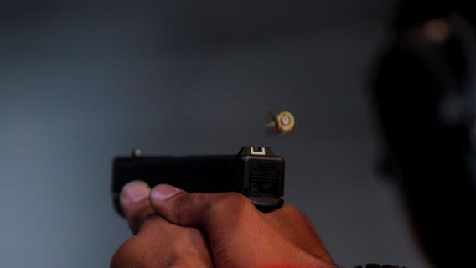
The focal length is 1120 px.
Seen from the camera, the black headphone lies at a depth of 47 centimeters.
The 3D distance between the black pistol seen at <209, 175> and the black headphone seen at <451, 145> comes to 27 centimeters.
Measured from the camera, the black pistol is 72 centimeters away.
